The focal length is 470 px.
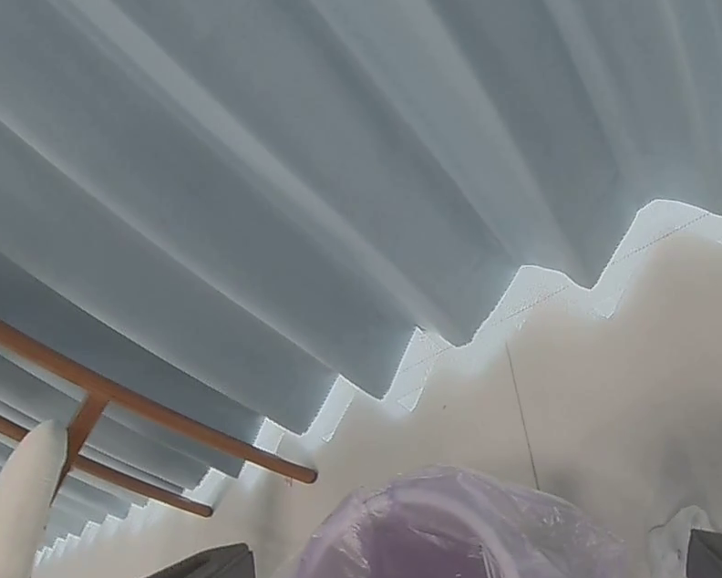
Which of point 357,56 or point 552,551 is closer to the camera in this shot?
point 552,551

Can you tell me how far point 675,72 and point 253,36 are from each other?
425 mm

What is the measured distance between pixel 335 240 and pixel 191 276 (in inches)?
9.34

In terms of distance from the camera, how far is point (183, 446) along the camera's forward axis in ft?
2.850

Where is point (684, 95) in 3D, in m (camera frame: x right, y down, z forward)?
(0.329, -0.214, 0.402)

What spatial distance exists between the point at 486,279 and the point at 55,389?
0.809 m

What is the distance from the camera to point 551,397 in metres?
0.555

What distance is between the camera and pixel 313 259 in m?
0.662

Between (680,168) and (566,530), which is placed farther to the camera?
(680,168)

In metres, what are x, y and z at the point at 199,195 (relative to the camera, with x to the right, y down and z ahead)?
(-0.198, -0.112, 0.572)

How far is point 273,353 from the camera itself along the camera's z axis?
2.649 ft

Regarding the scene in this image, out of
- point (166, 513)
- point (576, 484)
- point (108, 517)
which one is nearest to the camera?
point (576, 484)

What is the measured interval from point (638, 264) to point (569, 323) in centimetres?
12.7

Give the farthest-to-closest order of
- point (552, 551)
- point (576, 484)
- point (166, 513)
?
point (166, 513), point (576, 484), point (552, 551)

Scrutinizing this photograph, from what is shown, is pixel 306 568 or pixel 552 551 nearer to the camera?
pixel 552 551

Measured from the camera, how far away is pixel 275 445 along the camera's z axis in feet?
3.063

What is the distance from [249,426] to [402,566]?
62.9 cm

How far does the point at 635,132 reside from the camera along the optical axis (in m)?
0.501

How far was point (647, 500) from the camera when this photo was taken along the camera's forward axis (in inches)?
15.56

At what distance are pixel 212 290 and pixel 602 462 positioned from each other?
0.606 m

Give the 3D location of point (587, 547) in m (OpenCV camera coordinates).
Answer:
(0.152, 0.183, 0.275)

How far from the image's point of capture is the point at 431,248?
0.604 m

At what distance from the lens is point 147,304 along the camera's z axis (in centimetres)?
68.9
